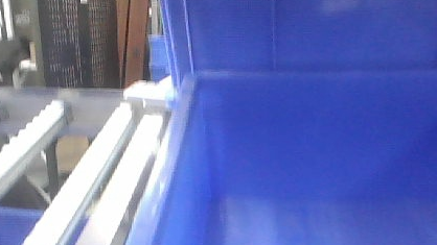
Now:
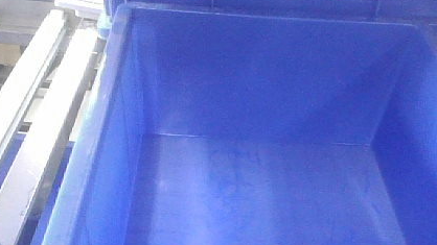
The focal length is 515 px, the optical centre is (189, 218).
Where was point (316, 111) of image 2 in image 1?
[386, 166]
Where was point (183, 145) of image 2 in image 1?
[250, 207]
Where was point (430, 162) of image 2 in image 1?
out of view
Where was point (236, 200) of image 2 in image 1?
out of view
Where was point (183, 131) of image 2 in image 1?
[249, 194]
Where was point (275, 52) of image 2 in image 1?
[339, 110]
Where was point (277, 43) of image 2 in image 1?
[341, 100]
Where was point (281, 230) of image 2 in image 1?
out of view
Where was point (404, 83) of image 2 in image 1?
out of view
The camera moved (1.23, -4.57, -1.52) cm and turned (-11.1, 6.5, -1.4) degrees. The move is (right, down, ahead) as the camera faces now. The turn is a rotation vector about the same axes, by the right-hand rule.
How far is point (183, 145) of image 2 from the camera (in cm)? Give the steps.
Same point in image 1: (250, 207)
Lens distortion: small
Without the rotation = (250, 207) rotated by (11.1, -6.5, 1.4) degrees = (193, 107)
Parallax in y = 107 - 145 = -38 px
Pixels from centre = 107 - 218 = -111 px
Depth = (focal length · move down - pixels from centre · move ahead) / parallax = (515 · (-4.57) - (-111) · (-1.52)) / (-38) = (-2353.55 - 168.72) / (-38) = -2522.27 / (-38) = 66.4 cm
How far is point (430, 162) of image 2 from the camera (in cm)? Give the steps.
Same point in image 1: out of view, so can't triangulate
Estimated depth ≈ 52.0 cm
